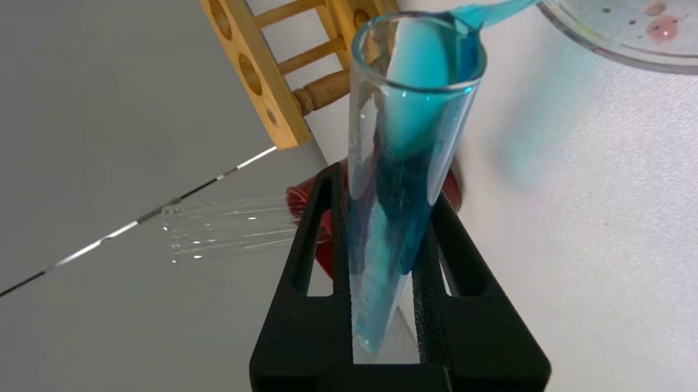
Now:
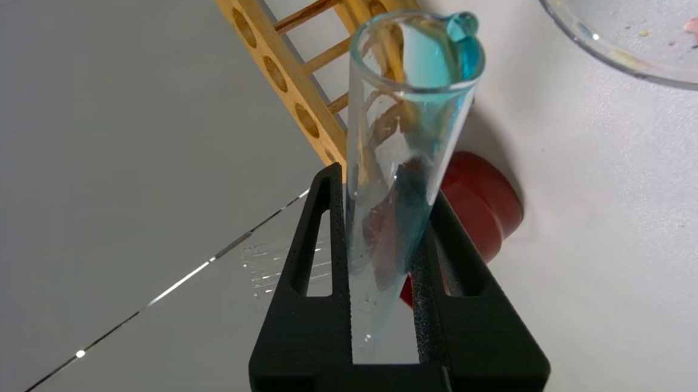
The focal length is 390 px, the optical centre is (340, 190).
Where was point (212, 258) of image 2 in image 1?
[134, 223]
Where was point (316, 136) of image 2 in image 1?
[259, 92]
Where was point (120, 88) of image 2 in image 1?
[41, 18]
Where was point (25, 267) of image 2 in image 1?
out of view
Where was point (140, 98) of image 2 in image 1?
[65, 33]
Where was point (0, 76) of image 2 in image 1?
out of view
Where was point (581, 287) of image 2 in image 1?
[506, 277]
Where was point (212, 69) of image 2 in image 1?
[155, 14]
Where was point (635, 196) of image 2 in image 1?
[567, 188]
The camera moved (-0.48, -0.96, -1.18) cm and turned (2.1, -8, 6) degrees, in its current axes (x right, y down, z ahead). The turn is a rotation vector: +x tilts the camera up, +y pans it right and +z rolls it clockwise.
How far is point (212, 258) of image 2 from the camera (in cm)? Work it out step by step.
Match in image 1: (134, 223)
Lens distortion: small
Without the rotation = (134, 223) rotated by (-2.1, 8, -6) degrees = (203, 253)
Disparity in x = 203 - 212 = -9 px, too small to triangulate
Depth ~ 40.7 cm
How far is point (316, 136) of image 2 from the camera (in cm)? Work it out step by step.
Match in image 1: (259, 92)
Lens distortion: small
Without the rotation = (259, 92) rotated by (-2.1, 8, -6) degrees = (306, 115)
Disparity in y = 115 - 136 = -21 px
Pixels from centre = 115 - 190 = -75 px
Depth = (focal length * move down - pixels from centre * move ahead) / disparity = (390 * (-0.96) - (-75) * (-1.18)) / (-21) = (-374.4 - 88.5) / (-21) = -462.9 / (-21) = 22.0 cm
